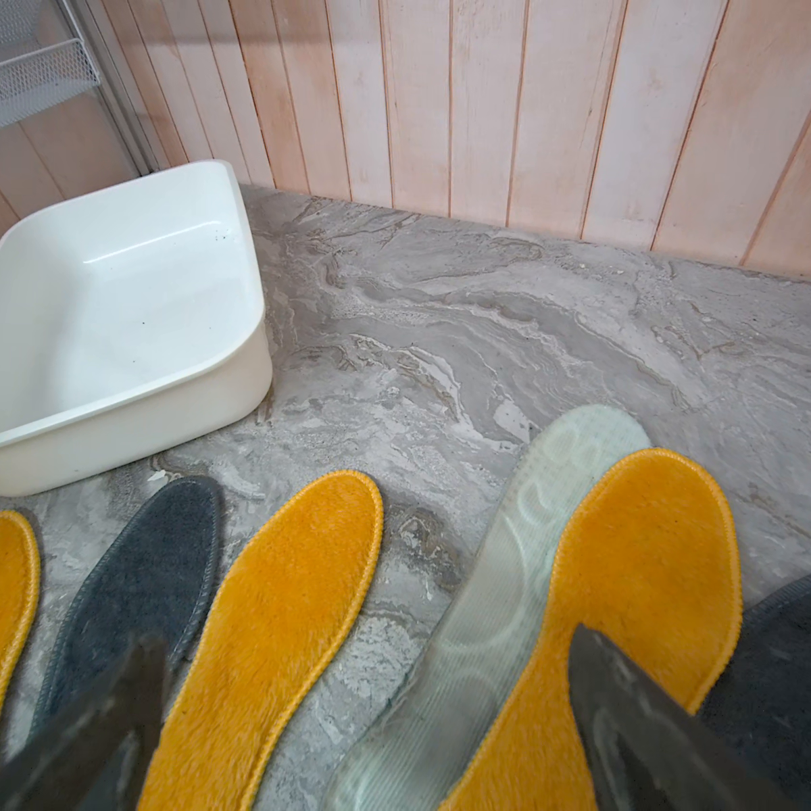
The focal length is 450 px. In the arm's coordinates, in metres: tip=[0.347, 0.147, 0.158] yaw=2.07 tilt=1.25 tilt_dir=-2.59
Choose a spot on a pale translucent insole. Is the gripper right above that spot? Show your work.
Pale translucent insole: pixel (402, 767)
Going straight down, the gripper lands at: (428, 775)
Gap right in the image ≈ -0.011 m
Gap up in the image ≈ 0.003 m
Image right, in the arm's axes = (cos(yaw), sin(yaw)) = (cos(2.07), sin(2.07)) = (-0.479, 0.878)
Image up, in the arm's axes = (-sin(yaw), cos(yaw)) = (-0.878, -0.479)
Move = gap right × image right + gap up × image up = -0.011 × (-0.479, 0.878) + 0.003 × (-0.878, -0.479) = (0.003, -0.011) m
New position = tip + move = (0.347, 0.147) + (0.003, -0.011) = (0.350, 0.136) m
Length of the move = √(0.003² + (-0.011)²) = 0.011 m
Lined up (within 0.02 m)? 0.011 < 0.02, so yes
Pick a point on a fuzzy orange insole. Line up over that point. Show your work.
Fuzzy orange insole: pixel (289, 598)
Going straight down, the gripper lands at: (428, 775)
Gap right in the image ≈ -0.070 m
Gap up in the image ≈ 0.072 m
Image right, in the arm's axes = (cos(yaw), sin(yaw)) = (cos(2.07), sin(2.07)) = (-0.479, 0.878)
Image up, in the arm's axes = (-sin(yaw), cos(yaw)) = (-0.878, -0.479)
Move = gap right × image right + gap up × image up = -0.070 × (-0.479, 0.878) + 0.072 × (-0.878, -0.479) = (-0.030, -0.096) m
New position = tip + move = (0.347, 0.147) + (-0.030, -0.096) = (0.317, 0.051) m
Length of the move = √((-0.030)² + (-0.096)²) = 0.101 m
Lined up before the move (within 0.02 m)? 0.101 ≥ 0.02, so no
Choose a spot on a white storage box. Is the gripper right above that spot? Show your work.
White storage box: pixel (105, 353)
Going straight down, the gripper lands at: (428, 775)
Gap right in the image ≈ -0.277 m
Gap up in the image ≈ 0.296 m
Image right, in the arm's axes = (cos(yaw), sin(yaw)) = (cos(2.07), sin(2.07)) = (-0.479, 0.878)
Image up, in the arm's axes = (-sin(yaw), cos(yaw)) = (-0.878, -0.479)
Move = gap right × image right + gap up × image up = -0.277 × (-0.479, 0.878) + 0.296 × (-0.878, -0.479) = (-0.127, -0.385) m
New position = tip + move = (0.347, 0.147) + (-0.127, -0.385) = (0.220, -0.238) m
Length of the move = √((-0.127)² + (-0.385)²) = 0.405 m
Lined up (within 0.02 m)? 0.405 ≥ 0.02, so no
